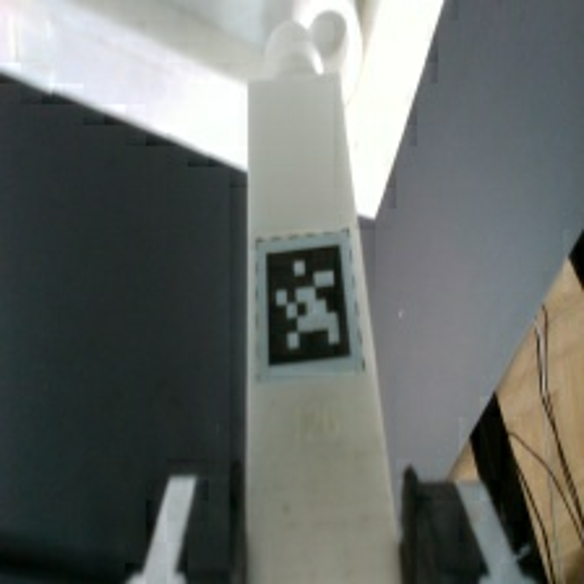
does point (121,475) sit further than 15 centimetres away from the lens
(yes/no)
yes
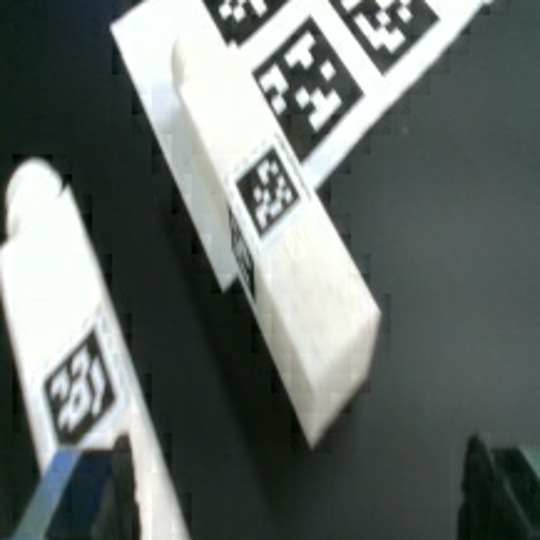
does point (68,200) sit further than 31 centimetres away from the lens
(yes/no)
no
